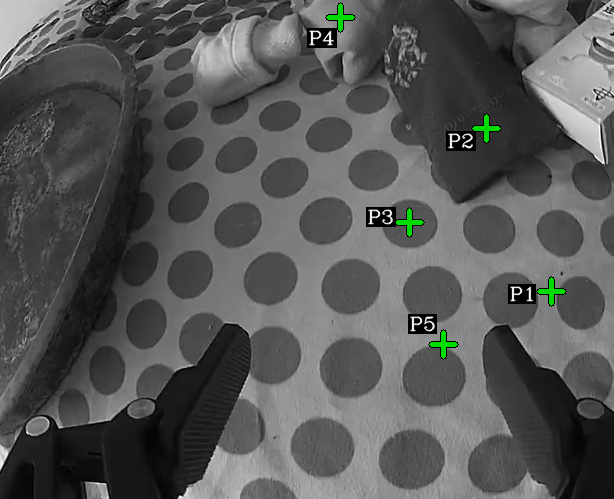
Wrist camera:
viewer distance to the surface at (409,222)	17.1 cm
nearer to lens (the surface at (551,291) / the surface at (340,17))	the surface at (551,291)
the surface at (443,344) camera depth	14.6 cm
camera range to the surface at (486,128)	14.2 cm
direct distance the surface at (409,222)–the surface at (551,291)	7.1 cm
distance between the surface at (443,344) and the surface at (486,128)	9.0 cm
